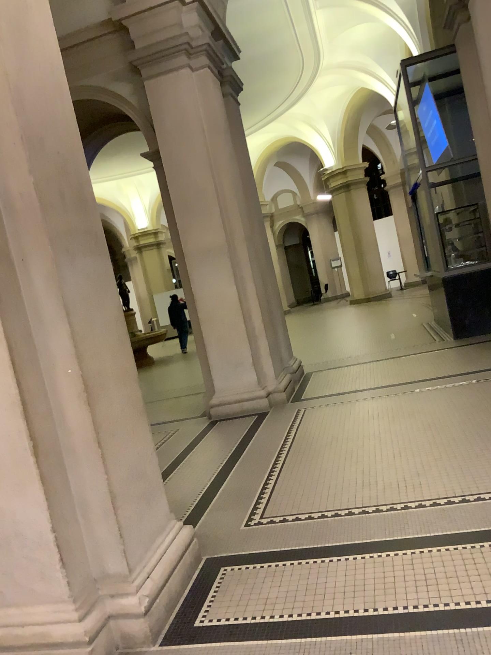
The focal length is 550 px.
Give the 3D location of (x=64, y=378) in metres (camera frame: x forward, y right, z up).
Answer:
(2.36, -0.78, -0.25)

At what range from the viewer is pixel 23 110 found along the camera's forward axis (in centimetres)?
240

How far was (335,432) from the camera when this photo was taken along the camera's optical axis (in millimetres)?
4727

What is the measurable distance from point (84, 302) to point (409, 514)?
6.69 ft

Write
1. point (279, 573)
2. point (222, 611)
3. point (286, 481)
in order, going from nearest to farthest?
point (222, 611)
point (279, 573)
point (286, 481)

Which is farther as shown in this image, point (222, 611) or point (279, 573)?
point (279, 573)

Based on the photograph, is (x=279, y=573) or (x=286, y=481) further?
(x=286, y=481)

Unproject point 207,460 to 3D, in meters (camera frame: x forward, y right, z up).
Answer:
(4.72, -0.32, -1.21)

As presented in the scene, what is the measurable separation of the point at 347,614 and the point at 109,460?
1203 millimetres

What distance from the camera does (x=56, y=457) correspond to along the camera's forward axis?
2.35 metres

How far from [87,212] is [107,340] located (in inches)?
25.0

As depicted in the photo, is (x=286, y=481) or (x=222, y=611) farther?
(x=286, y=481)

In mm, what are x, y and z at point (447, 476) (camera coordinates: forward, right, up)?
(3336, 1244, -951)

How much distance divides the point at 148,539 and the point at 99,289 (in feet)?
4.00

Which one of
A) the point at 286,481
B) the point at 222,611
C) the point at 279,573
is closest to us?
the point at 222,611

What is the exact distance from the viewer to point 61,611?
230cm

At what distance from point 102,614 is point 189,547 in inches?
27.2

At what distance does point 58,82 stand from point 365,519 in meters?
2.78

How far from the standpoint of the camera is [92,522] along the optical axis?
2420 millimetres

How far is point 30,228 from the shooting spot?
7.65 feet

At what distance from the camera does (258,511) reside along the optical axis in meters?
3.42

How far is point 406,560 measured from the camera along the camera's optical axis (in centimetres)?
253

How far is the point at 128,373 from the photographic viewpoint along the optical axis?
2791 mm
